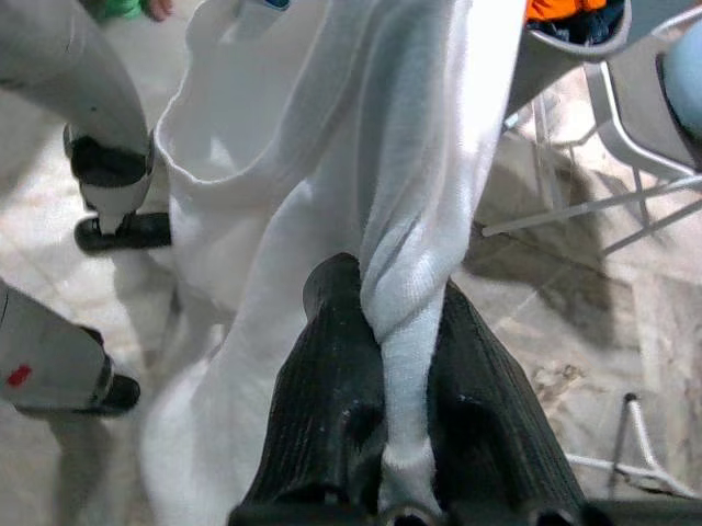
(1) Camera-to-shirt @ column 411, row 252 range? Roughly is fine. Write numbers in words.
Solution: sixty-one millimetres
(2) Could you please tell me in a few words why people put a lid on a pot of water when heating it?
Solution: So it boils faster
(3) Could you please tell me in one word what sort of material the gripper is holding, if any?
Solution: Fabric
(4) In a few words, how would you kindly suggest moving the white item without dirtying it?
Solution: Lift it clear of the floor
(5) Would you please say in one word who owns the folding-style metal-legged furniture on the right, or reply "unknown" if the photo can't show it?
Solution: Unknown
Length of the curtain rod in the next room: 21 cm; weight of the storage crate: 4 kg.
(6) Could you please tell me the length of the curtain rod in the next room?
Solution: The curtain rod in the next room is 21 cm long.
